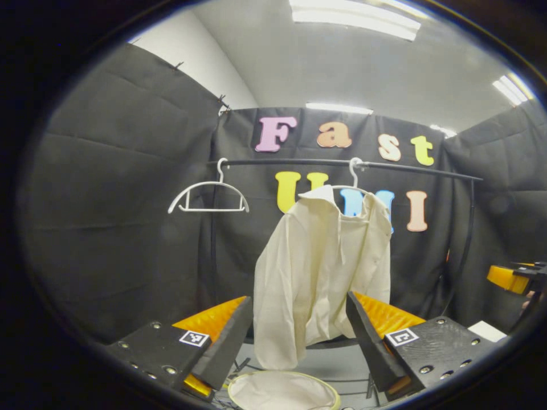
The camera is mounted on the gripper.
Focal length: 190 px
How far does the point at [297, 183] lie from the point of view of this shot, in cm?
116.6 cm

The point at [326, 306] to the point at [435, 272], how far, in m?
1.181 m

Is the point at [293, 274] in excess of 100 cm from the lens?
no

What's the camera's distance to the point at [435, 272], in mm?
887 mm

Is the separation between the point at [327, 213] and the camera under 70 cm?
yes

